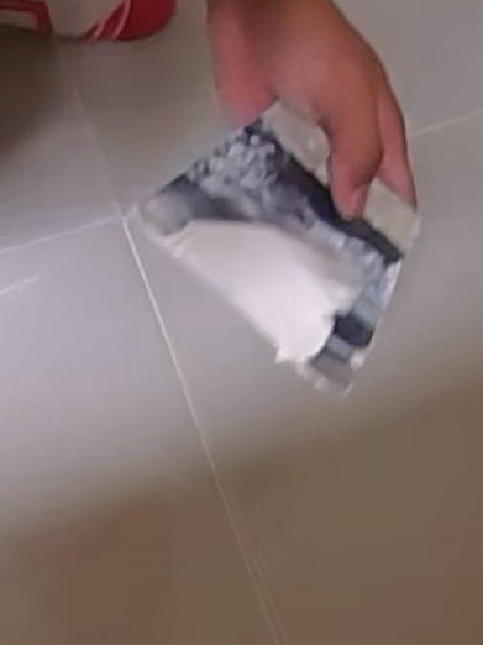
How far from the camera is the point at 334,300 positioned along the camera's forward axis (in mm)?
366

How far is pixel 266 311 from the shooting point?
1.204ft

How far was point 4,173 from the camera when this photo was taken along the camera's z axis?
0.571 metres

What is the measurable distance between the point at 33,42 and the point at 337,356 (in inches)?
13.33

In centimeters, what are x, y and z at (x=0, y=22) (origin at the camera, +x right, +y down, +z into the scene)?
(-15.3, -19.1, 59.5)

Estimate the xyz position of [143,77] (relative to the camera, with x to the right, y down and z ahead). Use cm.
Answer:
(-8.0, -20.2, 77.1)

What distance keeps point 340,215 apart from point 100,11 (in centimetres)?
29.0

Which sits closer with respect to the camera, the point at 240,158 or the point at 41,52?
the point at 240,158

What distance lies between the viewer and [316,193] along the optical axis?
398mm

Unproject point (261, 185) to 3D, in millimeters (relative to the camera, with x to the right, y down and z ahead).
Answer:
(8, -57, 388)

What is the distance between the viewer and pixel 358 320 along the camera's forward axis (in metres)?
0.382

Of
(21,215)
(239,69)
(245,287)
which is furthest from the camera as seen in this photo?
(21,215)

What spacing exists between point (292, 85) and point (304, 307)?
91 mm

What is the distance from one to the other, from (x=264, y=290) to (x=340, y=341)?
0.037 meters

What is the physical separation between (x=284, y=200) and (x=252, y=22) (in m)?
0.077

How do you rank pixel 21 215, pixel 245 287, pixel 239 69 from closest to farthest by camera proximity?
pixel 245 287, pixel 239 69, pixel 21 215

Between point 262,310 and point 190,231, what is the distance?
41 millimetres

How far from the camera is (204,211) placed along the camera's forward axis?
375 millimetres

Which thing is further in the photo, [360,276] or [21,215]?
[21,215]

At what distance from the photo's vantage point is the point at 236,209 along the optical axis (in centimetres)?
38.2

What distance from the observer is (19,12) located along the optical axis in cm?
59.2

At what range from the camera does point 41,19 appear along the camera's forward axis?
1.954 feet
